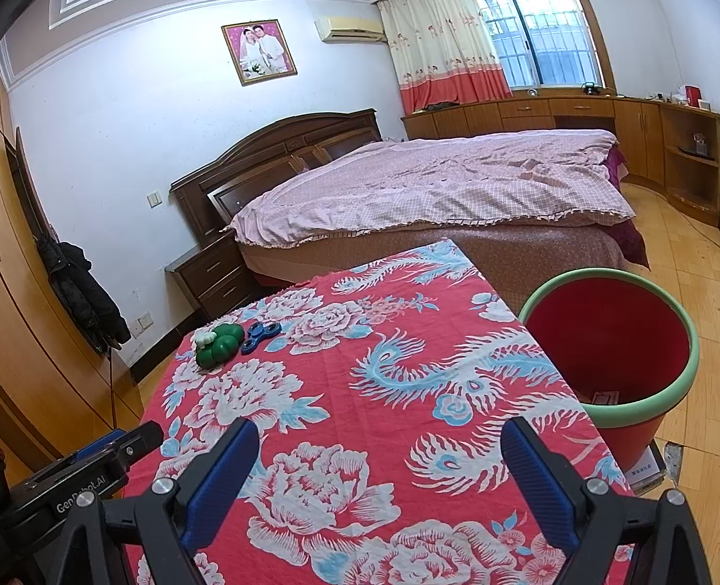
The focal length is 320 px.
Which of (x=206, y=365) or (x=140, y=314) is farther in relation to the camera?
(x=140, y=314)

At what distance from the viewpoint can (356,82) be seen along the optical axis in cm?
275.2

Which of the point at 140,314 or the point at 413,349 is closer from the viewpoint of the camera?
the point at 413,349

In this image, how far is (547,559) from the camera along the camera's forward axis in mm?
115

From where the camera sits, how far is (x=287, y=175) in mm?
2296

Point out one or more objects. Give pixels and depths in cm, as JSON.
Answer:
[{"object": "worktop", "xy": [377, 387], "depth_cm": 30.5}, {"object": "red bin", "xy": [610, 356], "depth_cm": 38.3}]

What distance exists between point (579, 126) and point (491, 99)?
960 millimetres

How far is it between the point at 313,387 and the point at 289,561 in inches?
7.60

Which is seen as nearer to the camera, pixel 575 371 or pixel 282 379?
pixel 282 379

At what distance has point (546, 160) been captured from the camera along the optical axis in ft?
3.375

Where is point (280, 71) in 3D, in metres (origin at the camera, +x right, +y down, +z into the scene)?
(-0.696, -1.912, 2.184)

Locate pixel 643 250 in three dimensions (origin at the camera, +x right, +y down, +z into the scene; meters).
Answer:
(0.707, -0.137, 0.561)

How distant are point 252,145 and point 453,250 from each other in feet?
7.124

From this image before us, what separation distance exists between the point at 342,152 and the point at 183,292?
175.6cm

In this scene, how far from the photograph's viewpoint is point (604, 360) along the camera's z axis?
394 mm

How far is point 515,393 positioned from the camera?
0.239 metres

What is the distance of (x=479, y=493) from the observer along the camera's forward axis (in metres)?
0.178

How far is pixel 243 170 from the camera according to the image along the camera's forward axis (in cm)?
213.0
